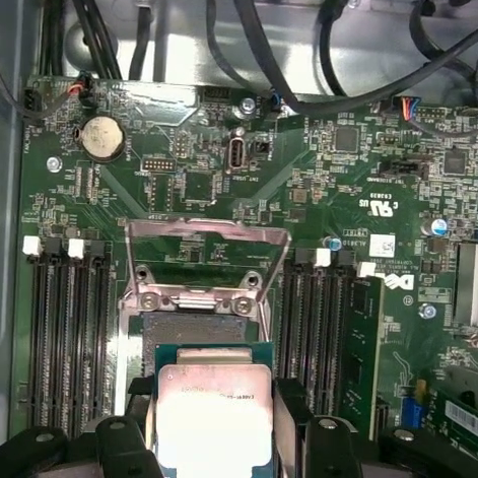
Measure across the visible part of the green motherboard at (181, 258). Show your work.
Physical span ≈ 22.7 cm
Edge pixels: (19, 257), (458, 261)
Span in pixels = √((458 - 19)² + (261 - 257)²) = 439 px
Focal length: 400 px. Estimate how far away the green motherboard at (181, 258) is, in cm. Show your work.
Depth = focal length × physical span / span in pixels = 400 × 22.7 / 439 = 20.7 cm
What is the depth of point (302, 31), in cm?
21.8
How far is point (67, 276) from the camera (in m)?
0.199
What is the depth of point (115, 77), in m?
0.212
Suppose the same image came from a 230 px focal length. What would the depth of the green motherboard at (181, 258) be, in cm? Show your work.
Depth = focal length × physical span / span in pixels = 230 × 22.7 / 439 = 11.9 cm
